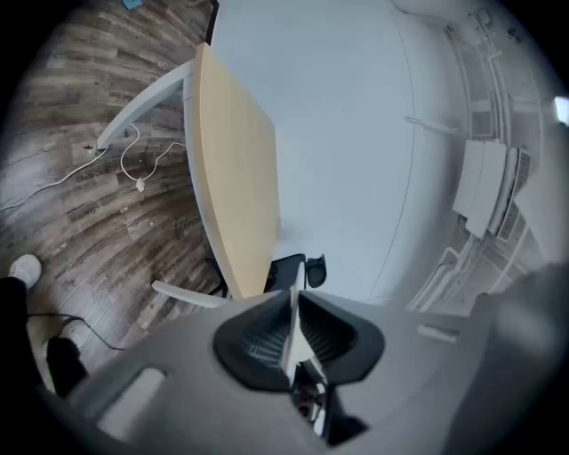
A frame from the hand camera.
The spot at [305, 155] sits 110.5 cm from the camera.
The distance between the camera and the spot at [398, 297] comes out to 208.1 cm.
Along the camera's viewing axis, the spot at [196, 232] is 113.1 cm out.
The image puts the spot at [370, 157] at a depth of 108.1 cm.
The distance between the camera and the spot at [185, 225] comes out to 98.8 cm.
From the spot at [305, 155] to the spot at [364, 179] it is 61.9 cm.
